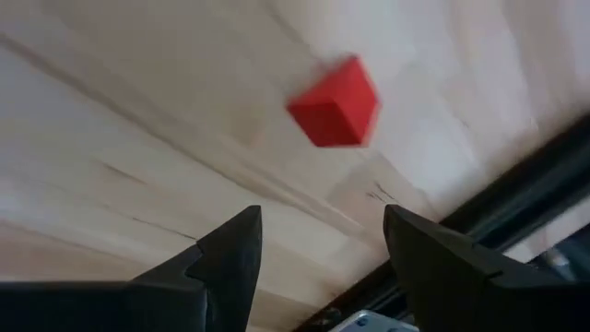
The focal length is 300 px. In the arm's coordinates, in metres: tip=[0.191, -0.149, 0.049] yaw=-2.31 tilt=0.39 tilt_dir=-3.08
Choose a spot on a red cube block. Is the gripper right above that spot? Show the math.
Red cube block: at (333, 111)
Where the gripper would land: (288, 139)
Error right in the picture ≈ 0.016 m
Error up in the picture ≈ 0.021 m
Picture right, in the arm's axes = (cos(yaw), sin(yaw)) = (cos(-2.31), sin(-2.31)) = (-0.674, -0.739)
Picture up, in the arm's axes = (-sin(yaw), cos(yaw)) = (0.739, -0.674)
Move = error right × picture right + error up × picture up = 0.016 × (-0.674, -0.739) + 0.021 × (0.739, -0.674) = (0.005, -0.026) m
Goal = tip + move = (0.191, -0.149) + (0.005, -0.026) = (0.196, -0.175) m
Length of the move = √(0.005² + (-0.026)²) = 0.026 m
Lined up (within 0.02 m)? 0.026 ≥ 0.02, so no
